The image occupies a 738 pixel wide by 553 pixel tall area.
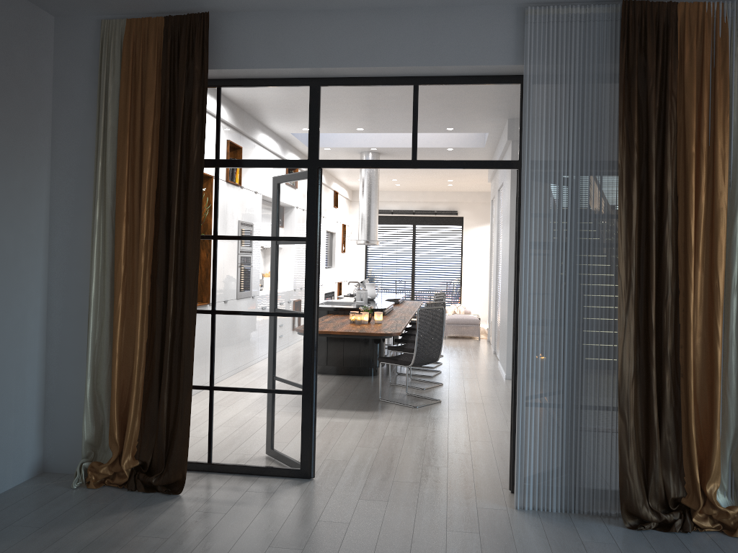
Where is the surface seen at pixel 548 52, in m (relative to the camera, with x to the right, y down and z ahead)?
(1.09, -1.26, 3.88)

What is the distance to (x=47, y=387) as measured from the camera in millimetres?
4308

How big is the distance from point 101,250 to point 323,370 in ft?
14.7

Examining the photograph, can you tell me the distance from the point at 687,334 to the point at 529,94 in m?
1.68

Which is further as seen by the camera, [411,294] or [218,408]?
[411,294]

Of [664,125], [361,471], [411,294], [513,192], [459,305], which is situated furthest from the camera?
[411,294]

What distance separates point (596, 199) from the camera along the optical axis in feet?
12.5

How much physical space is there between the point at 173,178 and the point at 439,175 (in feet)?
32.6

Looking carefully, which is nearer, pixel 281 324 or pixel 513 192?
pixel 281 324

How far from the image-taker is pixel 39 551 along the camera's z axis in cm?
316

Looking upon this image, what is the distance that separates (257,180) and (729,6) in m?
3.08

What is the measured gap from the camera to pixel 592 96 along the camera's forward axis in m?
3.84

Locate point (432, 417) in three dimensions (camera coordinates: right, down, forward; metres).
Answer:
(0.60, 1.50, 6.10)

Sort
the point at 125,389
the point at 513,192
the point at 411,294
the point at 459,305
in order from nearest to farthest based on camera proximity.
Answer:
the point at 125,389, the point at 513,192, the point at 459,305, the point at 411,294

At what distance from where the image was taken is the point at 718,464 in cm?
360

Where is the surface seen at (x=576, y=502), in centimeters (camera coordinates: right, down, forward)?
(123, 145, 381)

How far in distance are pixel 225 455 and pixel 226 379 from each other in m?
0.52

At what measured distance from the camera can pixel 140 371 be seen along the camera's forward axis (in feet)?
13.5

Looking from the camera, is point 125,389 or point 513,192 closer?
point 125,389

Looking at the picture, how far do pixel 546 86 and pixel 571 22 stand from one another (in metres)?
0.41

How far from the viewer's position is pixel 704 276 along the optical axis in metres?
3.70

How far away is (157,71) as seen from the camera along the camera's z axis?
13.7 ft

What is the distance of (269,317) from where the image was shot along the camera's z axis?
4.34 metres
